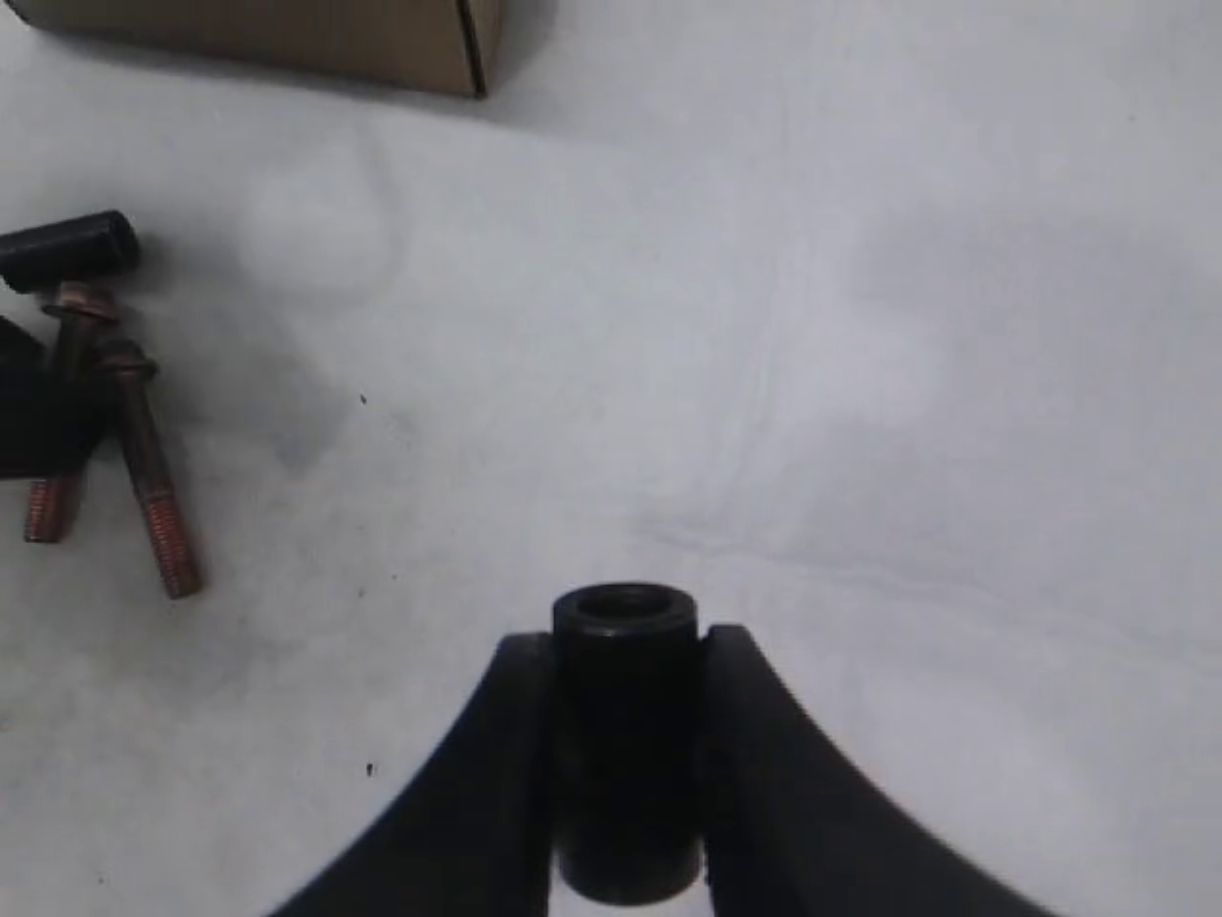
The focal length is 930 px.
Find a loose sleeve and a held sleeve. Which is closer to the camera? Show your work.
Loose sleeve: pixel (67, 249), depth: about 25.3 cm
Held sleeve: pixel (627, 765), depth: about 10.3 cm
Comparison: 10.3 < 25.3
Closer to the camera: held sleeve
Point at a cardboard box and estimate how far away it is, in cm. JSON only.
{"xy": [287, 41], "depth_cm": 27.2}
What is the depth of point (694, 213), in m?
0.284
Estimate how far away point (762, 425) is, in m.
0.273
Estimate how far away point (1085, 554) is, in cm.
27.0
